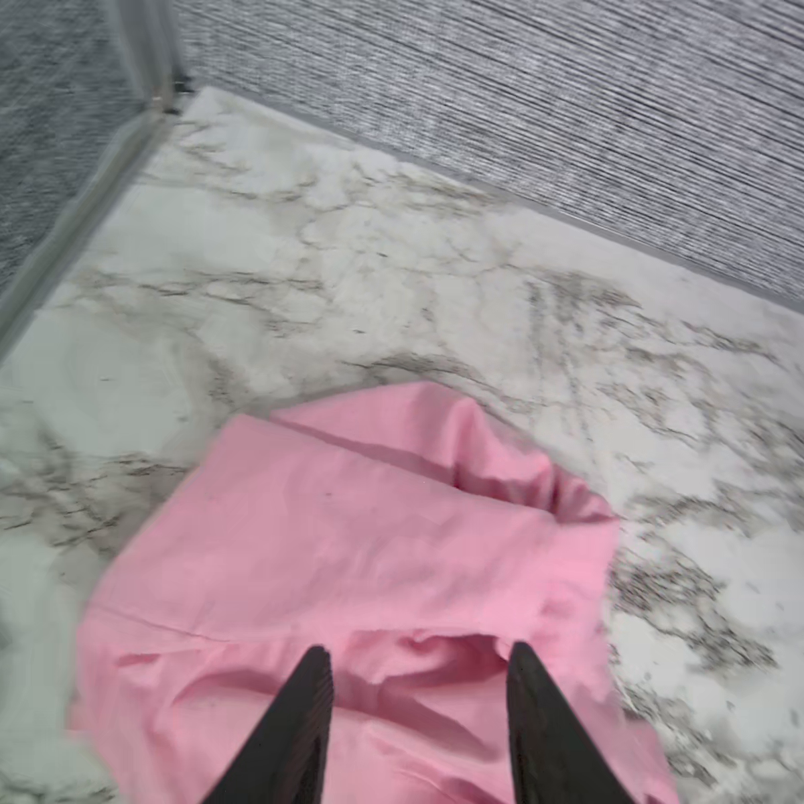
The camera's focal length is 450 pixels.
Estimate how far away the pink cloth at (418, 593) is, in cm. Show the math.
Real span ≈ 26.4 cm
Edges: (96, 593), (604, 593)
Span in the image = 604 − 96 = 508 px
Distance from the camera = focal length × real span ÷ span in the image = 450 × 26.4 ÷ 508 = 23.4 cm
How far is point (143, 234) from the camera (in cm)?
33.4
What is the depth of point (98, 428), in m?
0.28
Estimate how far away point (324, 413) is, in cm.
28.9
